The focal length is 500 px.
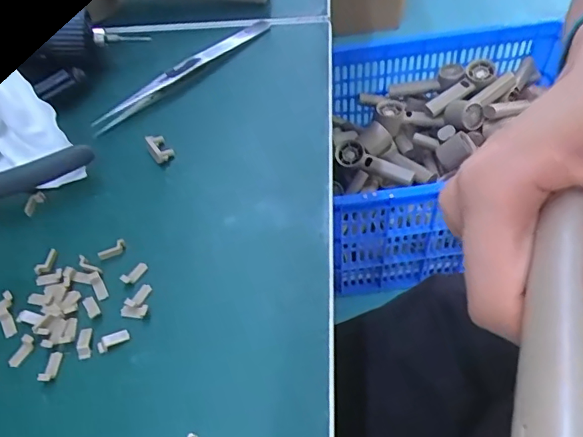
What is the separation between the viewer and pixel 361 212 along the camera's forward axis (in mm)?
813

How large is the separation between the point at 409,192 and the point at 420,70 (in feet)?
1.325

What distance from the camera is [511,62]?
1034 millimetres

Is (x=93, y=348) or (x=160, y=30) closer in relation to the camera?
(x=93, y=348)

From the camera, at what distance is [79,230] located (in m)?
0.231

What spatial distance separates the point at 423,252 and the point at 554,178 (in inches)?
30.91

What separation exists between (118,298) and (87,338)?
0.020m

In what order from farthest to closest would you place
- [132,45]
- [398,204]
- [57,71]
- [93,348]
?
[398,204], [132,45], [57,71], [93,348]

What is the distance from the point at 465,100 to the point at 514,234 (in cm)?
89.2

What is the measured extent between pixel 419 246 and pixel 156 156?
72.4cm

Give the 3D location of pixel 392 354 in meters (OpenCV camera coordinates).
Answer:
(0.061, 0.081, 0.297)

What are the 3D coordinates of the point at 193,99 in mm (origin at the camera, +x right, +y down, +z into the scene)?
(-60, -72, 302)

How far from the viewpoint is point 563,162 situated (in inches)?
6.08

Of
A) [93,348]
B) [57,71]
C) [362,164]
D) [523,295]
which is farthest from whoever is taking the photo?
[362,164]

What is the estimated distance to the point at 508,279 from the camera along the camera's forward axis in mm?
150

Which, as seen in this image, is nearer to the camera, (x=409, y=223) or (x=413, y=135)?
(x=409, y=223)

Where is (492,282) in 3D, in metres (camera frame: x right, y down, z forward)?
(0.061, 0.019, 0.152)

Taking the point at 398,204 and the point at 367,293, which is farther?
the point at 367,293

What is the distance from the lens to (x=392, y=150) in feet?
3.297

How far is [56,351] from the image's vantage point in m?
0.194

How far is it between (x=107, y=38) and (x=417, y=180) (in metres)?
0.724

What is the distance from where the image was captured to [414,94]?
105.8 cm

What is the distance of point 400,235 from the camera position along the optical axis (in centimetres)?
87.9
